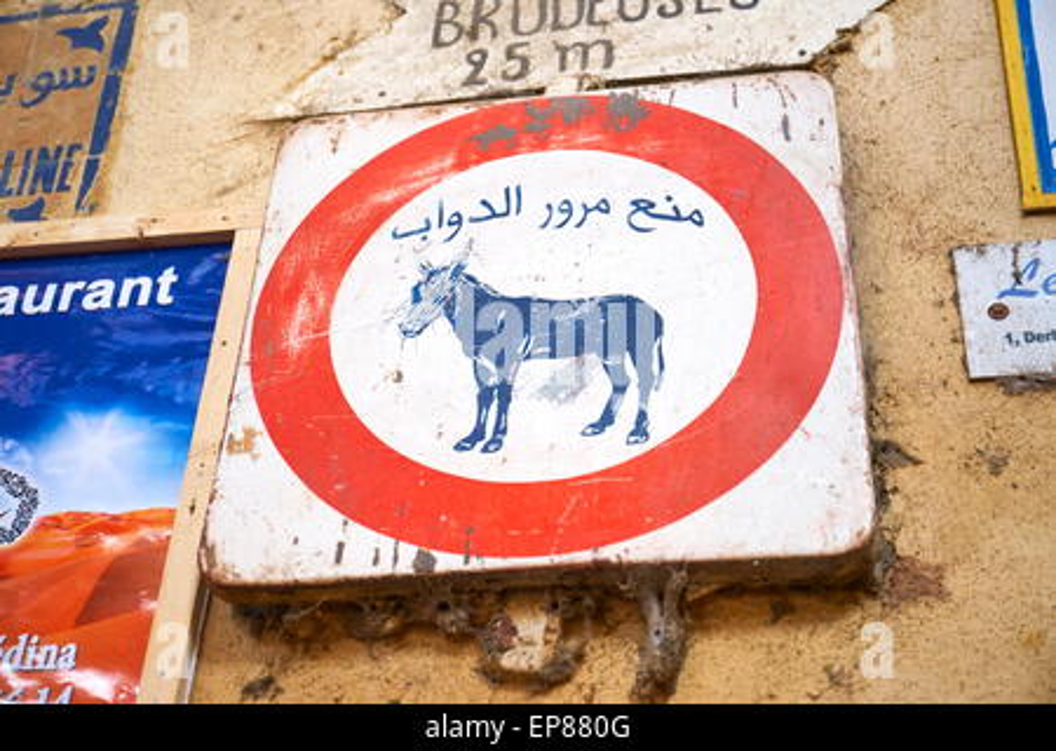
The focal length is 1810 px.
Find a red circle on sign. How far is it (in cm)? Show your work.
Location: (590, 496)
Opposite edges: (256, 402), (838, 275)
Apparent span = √((838 − 256)² + (402 − 275)²) = 596 px
Actual span ≈ 46.0 cm
Depth = focal length × actual span / apparent span = 1810 × 46.0 / 596 = 139.7 cm
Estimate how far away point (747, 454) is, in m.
1.330
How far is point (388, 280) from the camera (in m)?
1.478
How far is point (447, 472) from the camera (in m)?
1.366
